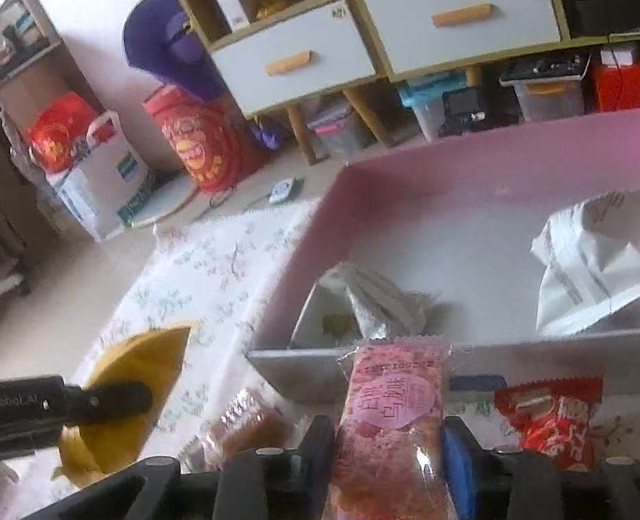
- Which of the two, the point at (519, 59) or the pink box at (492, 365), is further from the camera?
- The more distant is the point at (519, 59).
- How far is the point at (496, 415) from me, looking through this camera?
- About 22.4 cm.
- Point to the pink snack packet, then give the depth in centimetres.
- (393, 433), 12.4 cm
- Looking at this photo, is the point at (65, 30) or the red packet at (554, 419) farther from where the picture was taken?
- My answer is the point at (65, 30).
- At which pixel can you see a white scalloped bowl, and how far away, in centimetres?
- I don't see a white scalloped bowl.
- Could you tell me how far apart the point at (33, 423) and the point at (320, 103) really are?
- Approximately 111.1 cm.
